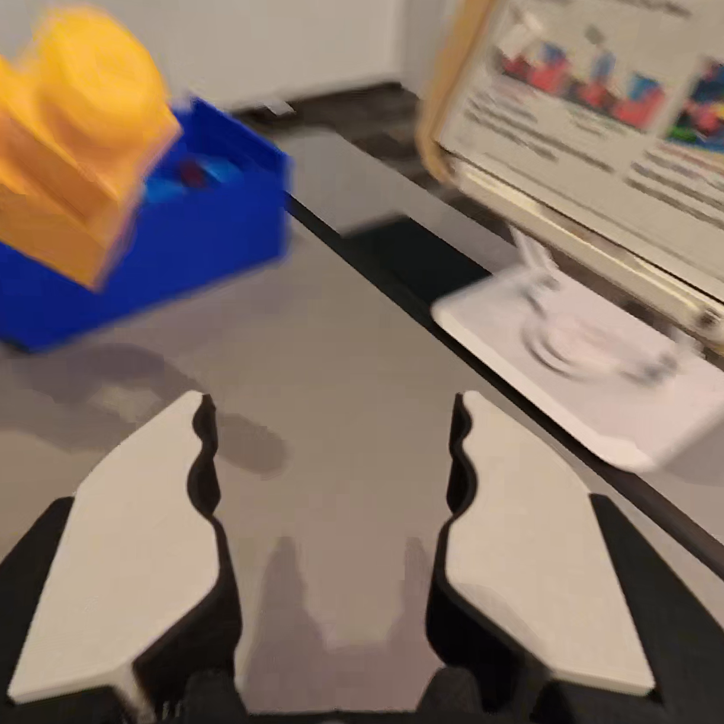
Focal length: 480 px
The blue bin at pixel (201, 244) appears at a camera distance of 0.452 meters.
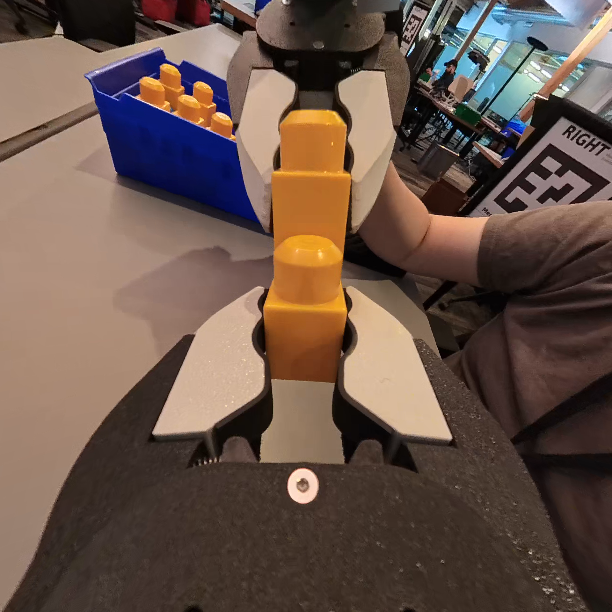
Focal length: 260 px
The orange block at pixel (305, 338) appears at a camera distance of 0.102 meters.
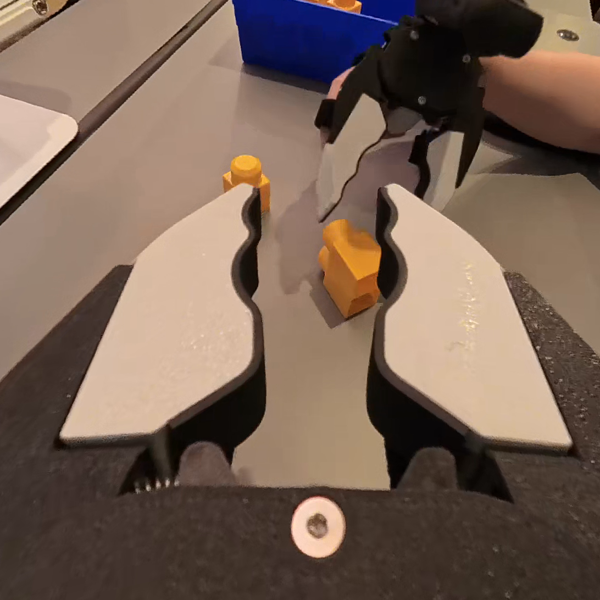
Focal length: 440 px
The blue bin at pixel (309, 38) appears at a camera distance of 0.464 meters.
